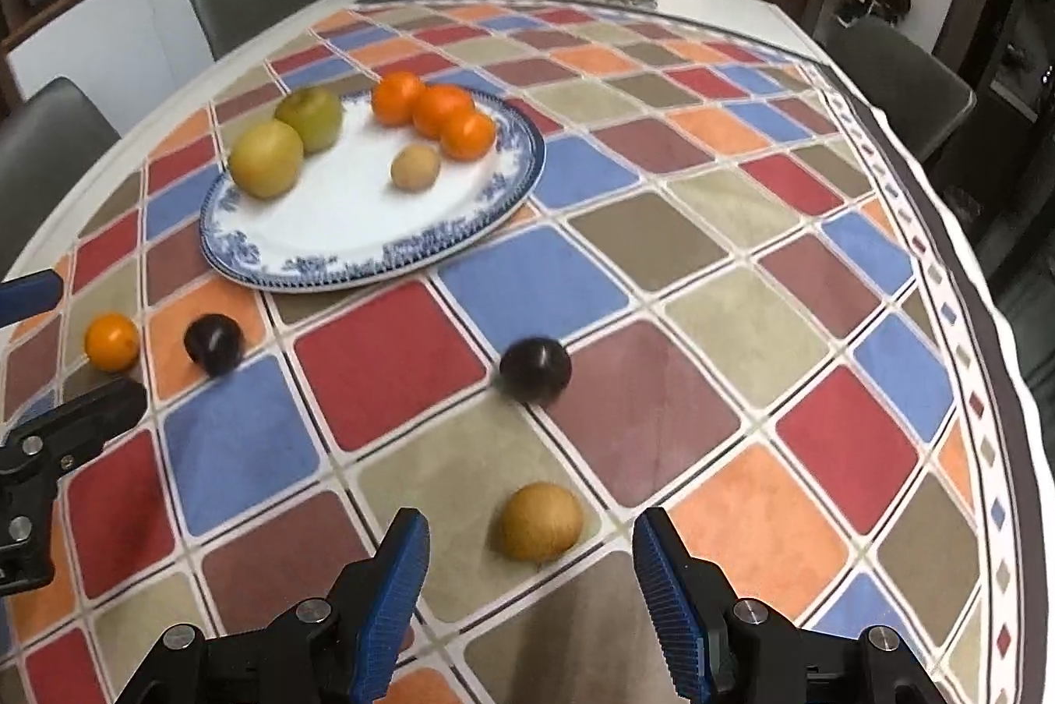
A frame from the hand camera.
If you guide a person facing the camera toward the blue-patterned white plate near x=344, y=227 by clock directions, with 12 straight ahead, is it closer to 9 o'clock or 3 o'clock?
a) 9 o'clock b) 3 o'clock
b
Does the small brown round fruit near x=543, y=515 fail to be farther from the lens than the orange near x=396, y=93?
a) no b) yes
b
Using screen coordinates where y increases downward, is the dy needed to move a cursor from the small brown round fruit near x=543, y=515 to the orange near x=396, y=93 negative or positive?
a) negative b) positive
a
